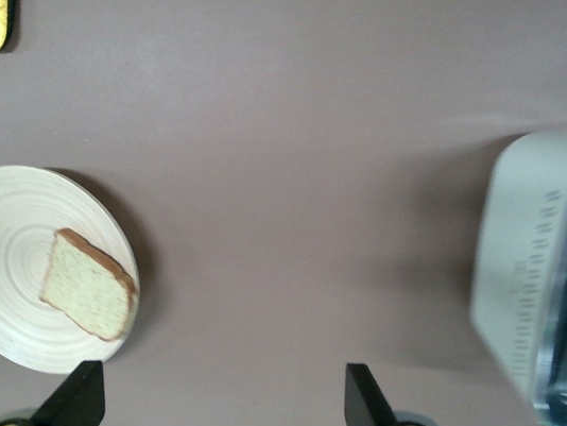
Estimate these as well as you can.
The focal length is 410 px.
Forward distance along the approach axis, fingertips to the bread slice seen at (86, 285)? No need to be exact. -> 37cm
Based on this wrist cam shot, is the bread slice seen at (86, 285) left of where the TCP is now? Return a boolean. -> True
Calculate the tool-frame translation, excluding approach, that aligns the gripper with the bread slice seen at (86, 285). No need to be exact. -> Left by 21cm, down by 7cm
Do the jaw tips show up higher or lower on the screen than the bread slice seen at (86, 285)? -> Lower
